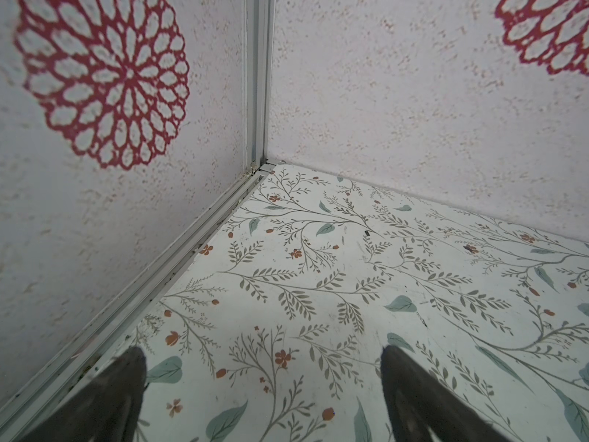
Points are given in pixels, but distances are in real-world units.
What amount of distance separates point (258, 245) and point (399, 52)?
1.037ft

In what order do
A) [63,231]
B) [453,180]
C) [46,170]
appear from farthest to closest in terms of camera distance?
[453,180] > [63,231] > [46,170]

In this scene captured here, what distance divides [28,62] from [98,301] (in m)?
0.218

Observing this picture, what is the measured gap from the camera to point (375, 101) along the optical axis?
40.0 centimetres

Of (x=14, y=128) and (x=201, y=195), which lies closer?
(x=14, y=128)

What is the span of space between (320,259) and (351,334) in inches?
3.36

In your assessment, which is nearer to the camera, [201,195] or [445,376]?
[445,376]

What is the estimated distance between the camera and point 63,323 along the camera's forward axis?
0.727 feet

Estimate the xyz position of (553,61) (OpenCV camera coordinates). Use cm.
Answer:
(29.9, -17.4, 32.6)

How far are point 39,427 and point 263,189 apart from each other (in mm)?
352

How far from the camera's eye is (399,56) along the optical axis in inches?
14.24

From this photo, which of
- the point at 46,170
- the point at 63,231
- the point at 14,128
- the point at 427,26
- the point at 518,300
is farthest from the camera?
the point at 427,26

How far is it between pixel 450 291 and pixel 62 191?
15.16 inches

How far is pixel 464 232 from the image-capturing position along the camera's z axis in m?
0.362

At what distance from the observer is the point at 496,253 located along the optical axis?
0.338 metres

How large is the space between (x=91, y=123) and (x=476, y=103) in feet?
1.509

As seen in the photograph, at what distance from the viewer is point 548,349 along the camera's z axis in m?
0.251

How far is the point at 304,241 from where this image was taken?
1.032 feet

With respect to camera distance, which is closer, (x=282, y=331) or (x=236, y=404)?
(x=236, y=404)

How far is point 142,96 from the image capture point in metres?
0.237

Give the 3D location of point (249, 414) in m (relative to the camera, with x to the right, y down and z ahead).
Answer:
(-0.034, 0.131, 0.178)

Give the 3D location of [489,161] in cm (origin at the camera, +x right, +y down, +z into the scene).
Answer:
(28.3, -8.2, 39.9)

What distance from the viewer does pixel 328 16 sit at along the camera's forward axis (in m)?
0.360
